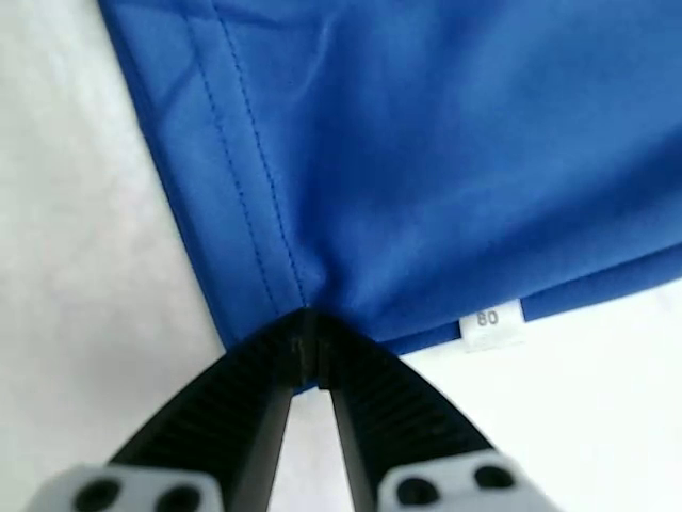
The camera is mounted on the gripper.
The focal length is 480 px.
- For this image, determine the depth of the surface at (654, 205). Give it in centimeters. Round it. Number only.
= 11
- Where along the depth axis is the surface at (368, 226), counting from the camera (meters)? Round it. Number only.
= 0.11
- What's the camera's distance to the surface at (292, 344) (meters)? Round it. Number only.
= 0.11
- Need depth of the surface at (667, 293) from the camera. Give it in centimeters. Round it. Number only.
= 11
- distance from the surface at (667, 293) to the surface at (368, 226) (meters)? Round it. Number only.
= 0.07
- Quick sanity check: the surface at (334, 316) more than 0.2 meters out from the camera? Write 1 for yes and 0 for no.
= 0
